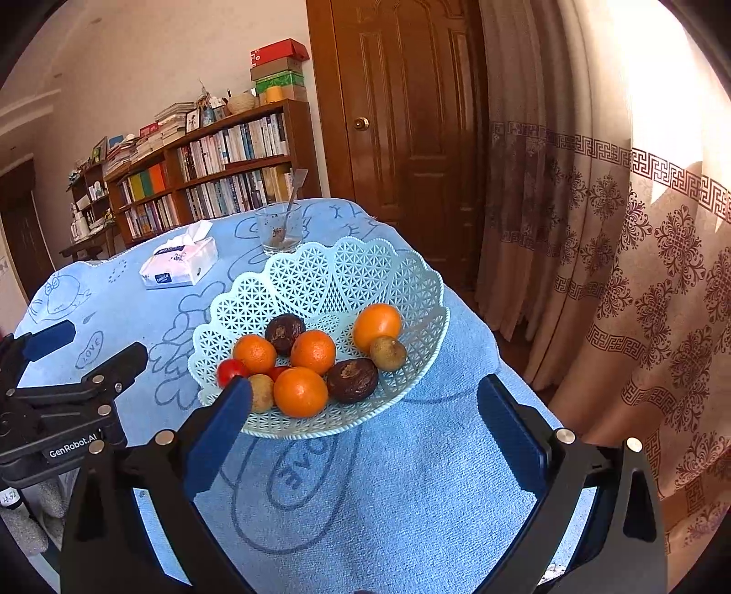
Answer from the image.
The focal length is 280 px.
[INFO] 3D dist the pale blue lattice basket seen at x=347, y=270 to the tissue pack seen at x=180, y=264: 10.6 in
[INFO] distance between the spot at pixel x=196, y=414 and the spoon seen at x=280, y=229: 14.2 in
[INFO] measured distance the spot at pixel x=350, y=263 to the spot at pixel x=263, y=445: 7.7 in
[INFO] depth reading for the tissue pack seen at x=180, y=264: 14.2 in
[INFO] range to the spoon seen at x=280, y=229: 15.7 in
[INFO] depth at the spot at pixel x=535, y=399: 6.7 in
